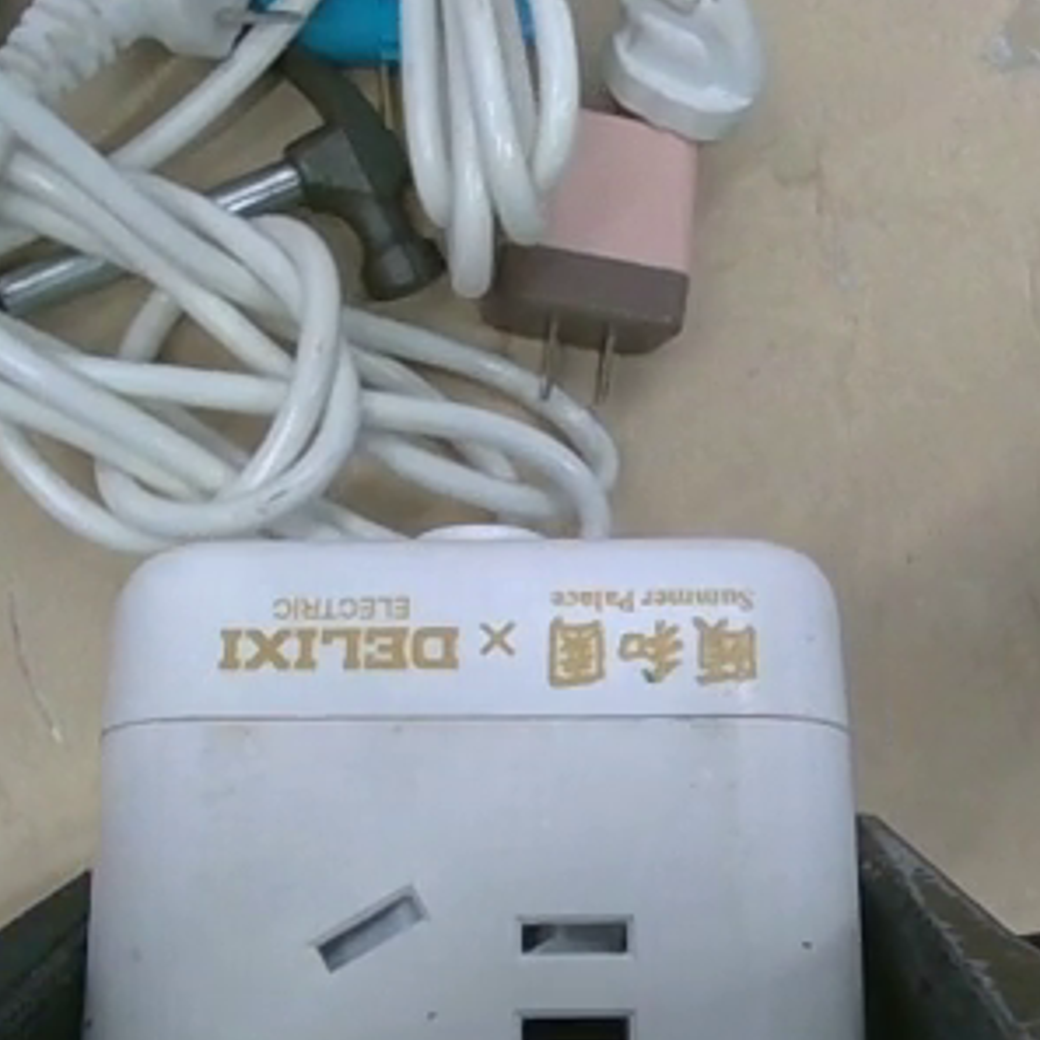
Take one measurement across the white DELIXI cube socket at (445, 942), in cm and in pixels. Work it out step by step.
Real span ≈ 5.4 cm
Endpoints: (91, 948), (858, 937)
Span in the image = √((858 − 91)² + (948 − 937)²) = 767 px
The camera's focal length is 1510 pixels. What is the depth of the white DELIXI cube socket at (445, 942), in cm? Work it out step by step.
Distance from the camera = focal length × real span / span in the image = 1510 × 5.4 / 767 = 10.6 cm
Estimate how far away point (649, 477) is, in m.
0.343
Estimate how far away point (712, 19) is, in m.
0.305
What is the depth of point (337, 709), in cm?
10.8
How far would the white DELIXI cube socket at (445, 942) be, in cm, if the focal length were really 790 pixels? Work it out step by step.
Distance from the camera = focal length × real span / span in the image = 790 × 5.4 / 767 = 5.6 cm
